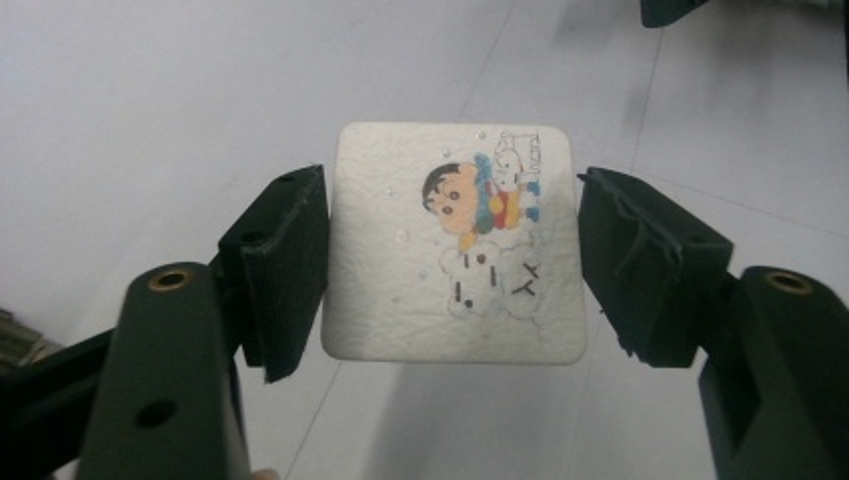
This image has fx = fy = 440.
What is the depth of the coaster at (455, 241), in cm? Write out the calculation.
True size ≈ 5.3 cm
Edges: (331, 240), (579, 245)
Size in the image = √((579 - 331)² + (245 - 240)²) = 248 px
Distance = focal length × true size / size in the image = 440 × 5.3 / 248 = 9.4 cm
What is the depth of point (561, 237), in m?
0.09
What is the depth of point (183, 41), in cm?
25.5
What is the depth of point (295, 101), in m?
0.23
